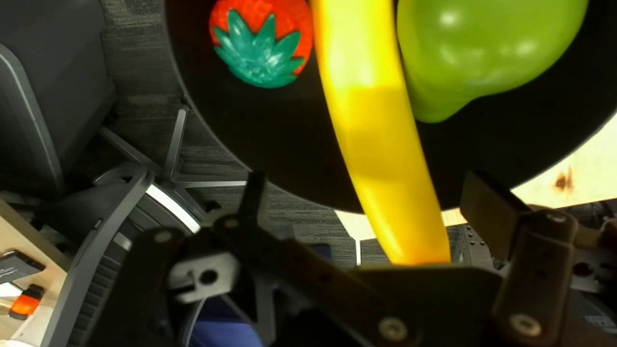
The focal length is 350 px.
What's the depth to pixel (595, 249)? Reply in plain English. The photo places pixel (595, 249) at a depth of 108 mm.
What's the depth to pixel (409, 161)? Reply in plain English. The photo places pixel (409, 161) at a depth of 160 mm.
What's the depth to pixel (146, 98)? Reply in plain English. The photo places pixel (146, 98) at a depth of 1307 mm.
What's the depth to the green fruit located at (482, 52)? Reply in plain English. The photo places the green fruit located at (482, 52) at a depth of 124 mm.
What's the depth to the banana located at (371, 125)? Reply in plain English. The photo places the banana located at (371, 125) at a depth of 157 mm.
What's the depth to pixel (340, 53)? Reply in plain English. The photo places pixel (340, 53) at a depth of 153 mm.
